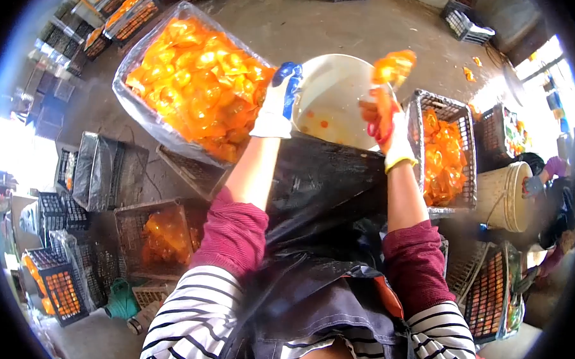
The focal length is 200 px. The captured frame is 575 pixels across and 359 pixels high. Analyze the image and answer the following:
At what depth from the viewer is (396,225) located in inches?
11.91

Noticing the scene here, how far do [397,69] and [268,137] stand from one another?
0.307 meters

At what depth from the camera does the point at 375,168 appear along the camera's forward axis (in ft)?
1.199

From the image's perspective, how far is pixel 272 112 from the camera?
0.325 metres

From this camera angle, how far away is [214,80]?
45.7 centimetres

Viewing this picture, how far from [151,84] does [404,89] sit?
118.0cm

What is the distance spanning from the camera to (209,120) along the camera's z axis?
1.637 feet

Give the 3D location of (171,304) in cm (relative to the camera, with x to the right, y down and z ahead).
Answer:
(-11.6, 12.8, 14.2)

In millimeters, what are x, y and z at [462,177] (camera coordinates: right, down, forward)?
(710, 1, 559)

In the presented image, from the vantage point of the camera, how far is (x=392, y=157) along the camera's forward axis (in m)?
0.324

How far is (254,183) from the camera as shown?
321 mm

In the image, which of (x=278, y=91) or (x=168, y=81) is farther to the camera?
(x=168, y=81)

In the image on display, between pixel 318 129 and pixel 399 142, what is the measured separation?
50.9cm

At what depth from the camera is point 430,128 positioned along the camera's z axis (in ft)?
2.047

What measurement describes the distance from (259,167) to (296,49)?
88.7cm

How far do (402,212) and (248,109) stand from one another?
0.447 m

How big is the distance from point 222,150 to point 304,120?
0.391m

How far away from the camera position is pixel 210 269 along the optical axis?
19.6 cm

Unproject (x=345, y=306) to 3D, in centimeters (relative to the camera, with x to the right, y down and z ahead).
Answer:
(5.3, 11.8, 14.9)
